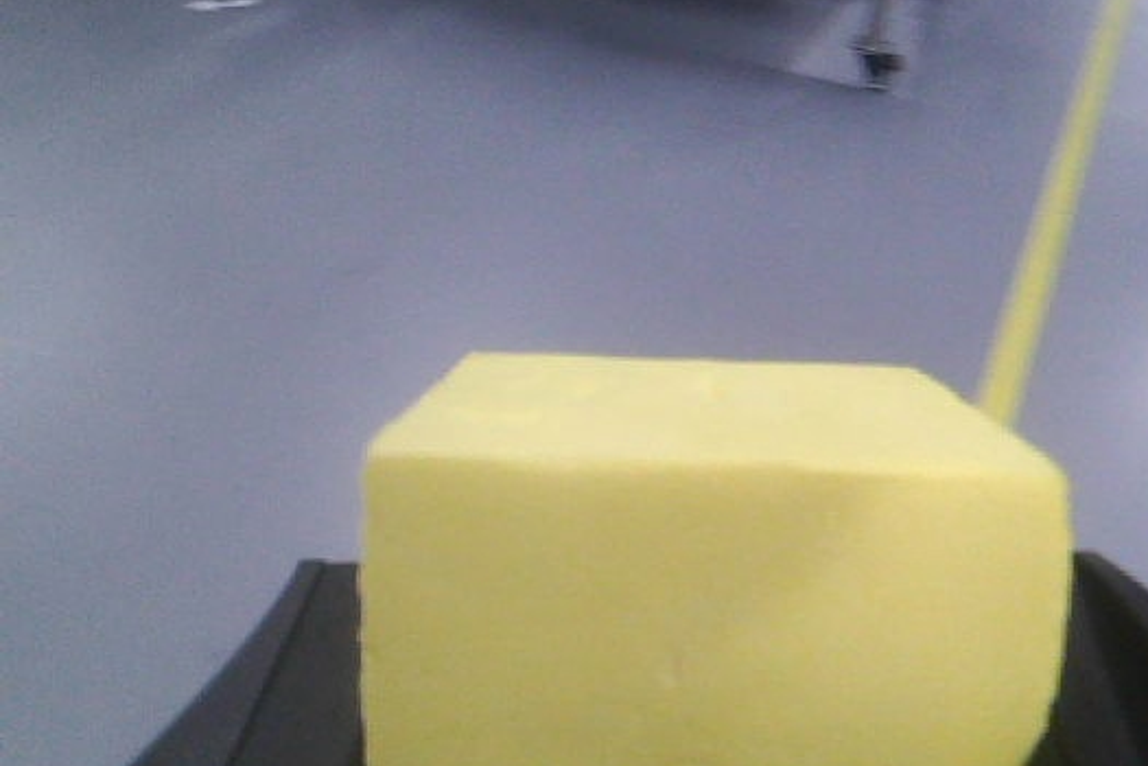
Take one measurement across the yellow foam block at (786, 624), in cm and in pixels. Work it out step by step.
Actual size ≈ 5.8 cm
Opposite edges: (361, 624), (1066, 624)
Apparent size = 1066 - 361 = 705 px
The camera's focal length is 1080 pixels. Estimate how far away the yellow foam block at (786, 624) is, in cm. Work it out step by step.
Depth = focal length × actual size / apparent size = 1080 × 5.8 / 705 = 8.9 cm
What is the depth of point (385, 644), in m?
0.087
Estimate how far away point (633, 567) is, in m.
0.087
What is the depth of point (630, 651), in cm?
8.8
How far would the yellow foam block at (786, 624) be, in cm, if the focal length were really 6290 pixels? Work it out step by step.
Depth = focal length × actual size / apparent size = 6290 × 5.8 / 705 = 51.7 cm
